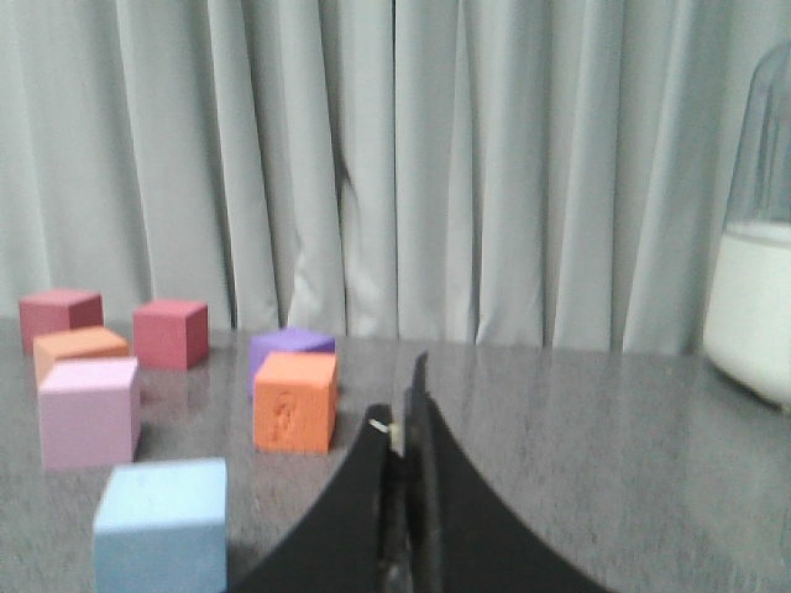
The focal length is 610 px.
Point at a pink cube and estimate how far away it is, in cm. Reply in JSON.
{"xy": [171, 328], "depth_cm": 64.3}
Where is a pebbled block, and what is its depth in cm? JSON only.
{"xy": [294, 400], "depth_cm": 47.7}
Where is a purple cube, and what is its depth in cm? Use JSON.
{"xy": [292, 339], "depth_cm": 57.3}
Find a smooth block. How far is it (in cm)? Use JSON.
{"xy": [161, 513], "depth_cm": 29.8}
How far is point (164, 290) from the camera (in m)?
0.80
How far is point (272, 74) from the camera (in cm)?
76.1
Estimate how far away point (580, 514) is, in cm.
41.3
